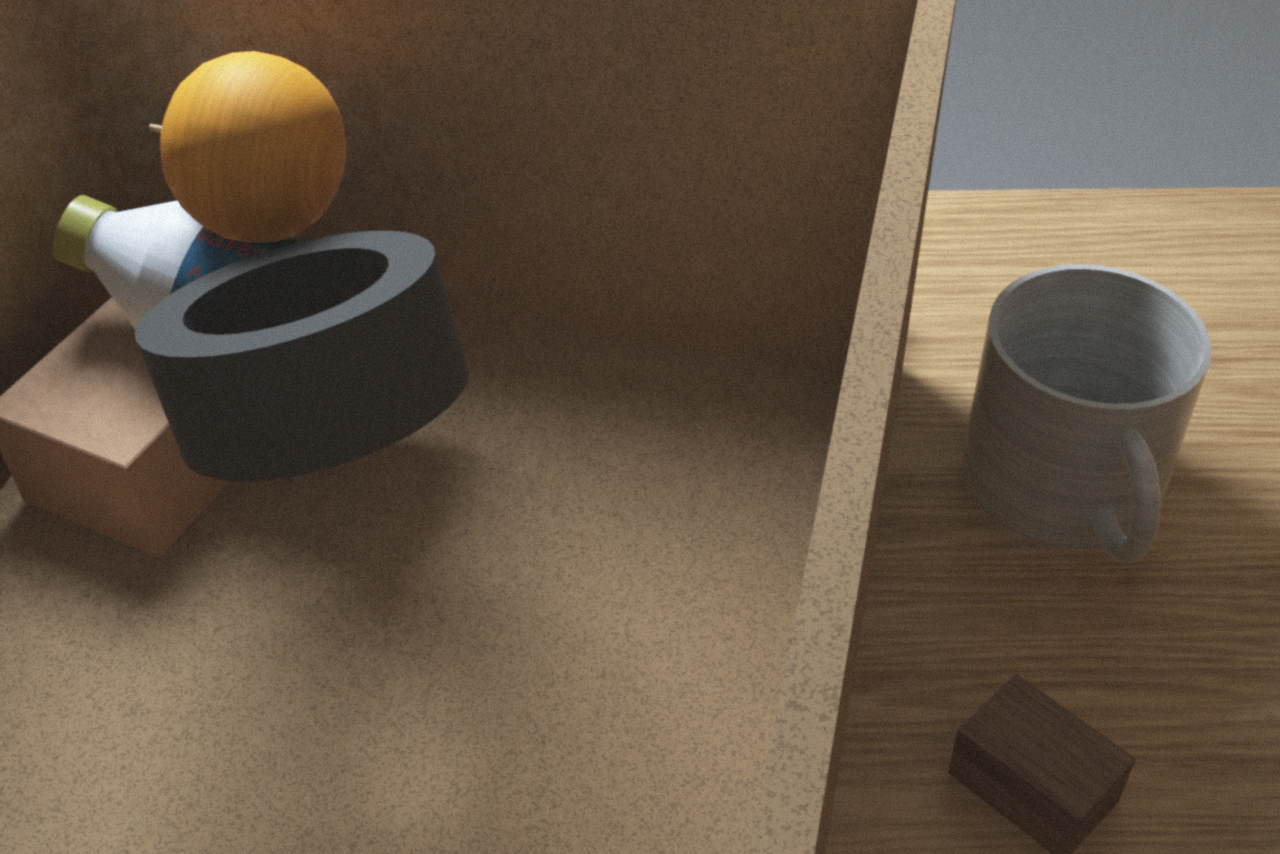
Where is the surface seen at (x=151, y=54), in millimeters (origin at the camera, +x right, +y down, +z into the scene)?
(-221, -169, 682)

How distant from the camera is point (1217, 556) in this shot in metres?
0.643

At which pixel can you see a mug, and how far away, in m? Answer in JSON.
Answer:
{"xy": [1072, 444], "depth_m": 0.605}

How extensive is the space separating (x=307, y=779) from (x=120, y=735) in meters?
0.079

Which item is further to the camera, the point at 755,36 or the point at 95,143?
the point at 95,143

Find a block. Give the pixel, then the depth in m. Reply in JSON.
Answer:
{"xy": [1040, 766], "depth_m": 0.538}

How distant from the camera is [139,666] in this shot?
0.608 m

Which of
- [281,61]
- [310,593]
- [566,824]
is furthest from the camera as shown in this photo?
[310,593]

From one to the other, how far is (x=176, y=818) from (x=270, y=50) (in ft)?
1.080

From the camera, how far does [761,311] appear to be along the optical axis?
0.706 meters

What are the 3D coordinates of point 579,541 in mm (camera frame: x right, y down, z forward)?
(-26, 49, 651)

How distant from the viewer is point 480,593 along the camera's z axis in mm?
632

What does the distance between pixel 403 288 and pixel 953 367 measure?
12.42 inches

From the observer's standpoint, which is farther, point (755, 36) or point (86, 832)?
point (755, 36)

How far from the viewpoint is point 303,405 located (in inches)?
19.84

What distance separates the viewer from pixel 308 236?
0.739 metres

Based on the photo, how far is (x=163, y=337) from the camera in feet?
1.719

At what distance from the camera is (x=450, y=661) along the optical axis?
608 millimetres

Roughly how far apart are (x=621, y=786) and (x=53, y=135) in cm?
38.6
